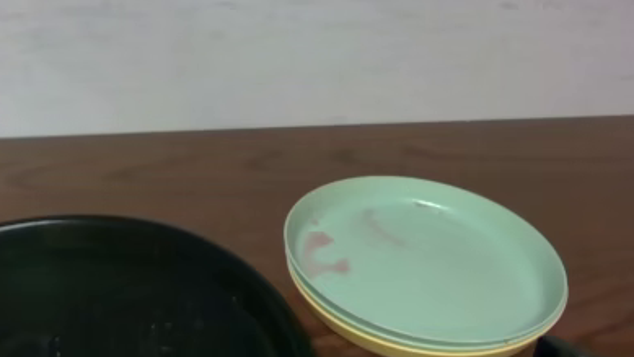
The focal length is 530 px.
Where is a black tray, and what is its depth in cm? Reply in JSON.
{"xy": [142, 339], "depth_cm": 33.1}
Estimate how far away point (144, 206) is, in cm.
47.6
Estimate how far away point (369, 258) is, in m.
0.384
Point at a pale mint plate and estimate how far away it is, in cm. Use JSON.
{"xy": [416, 258], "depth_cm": 38.4}
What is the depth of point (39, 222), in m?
0.415
